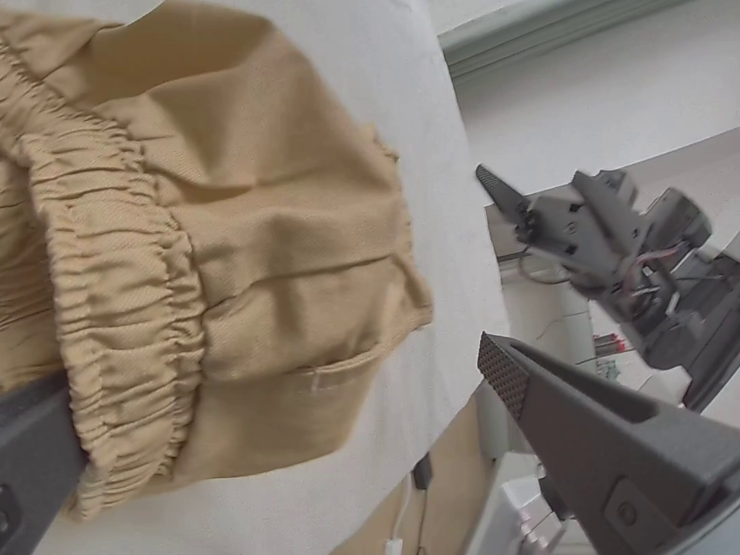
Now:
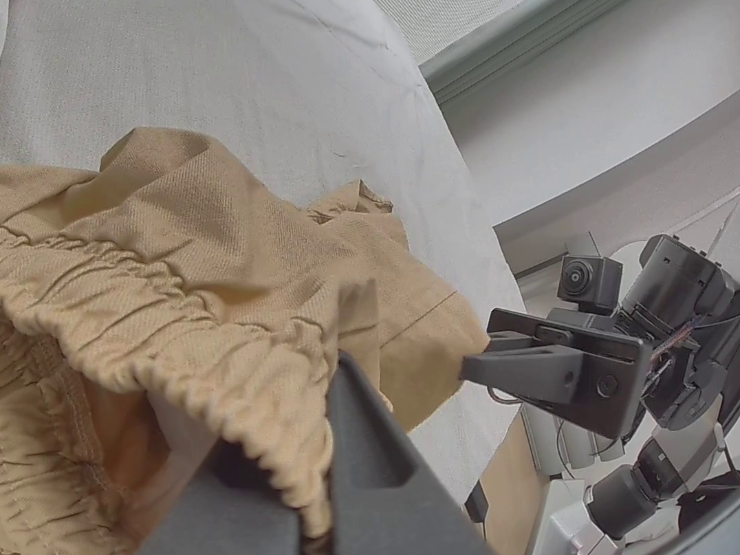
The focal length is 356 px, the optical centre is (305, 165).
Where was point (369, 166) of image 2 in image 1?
[382, 116]
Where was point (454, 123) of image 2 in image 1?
[461, 97]
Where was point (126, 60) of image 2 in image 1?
out of view
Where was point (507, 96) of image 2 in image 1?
[516, 83]
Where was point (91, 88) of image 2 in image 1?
out of view
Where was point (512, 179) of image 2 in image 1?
[506, 165]
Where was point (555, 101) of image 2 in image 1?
[562, 96]
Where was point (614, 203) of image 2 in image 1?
hidden
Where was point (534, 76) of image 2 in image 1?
[546, 68]
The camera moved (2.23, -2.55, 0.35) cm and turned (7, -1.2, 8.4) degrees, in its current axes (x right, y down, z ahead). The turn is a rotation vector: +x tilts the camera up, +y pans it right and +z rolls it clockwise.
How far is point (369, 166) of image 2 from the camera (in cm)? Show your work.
In image 1: (382, 116)
Lens distortion: small
With the camera's turn undone = (382, 116) rotated by (-7, 1.2, -8.4) degrees = (384, 148)
Shift in y = 148 - 166 = -18 px
Pixels from centre = 148 - 165 = -17 px
Depth = (focal length * move down - pixels from centre * move ahead) / shift = (356 * (-2.55) - (-17) * 0.35) / (-18) = (-907.8 - (-5.95)) / (-18) = -901.85 / (-18) = 50.1 cm
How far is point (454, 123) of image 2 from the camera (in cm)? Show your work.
In image 1: (461, 97)
Lens distortion: too large to triangulate
Depth by eye ≈ 204.4 cm
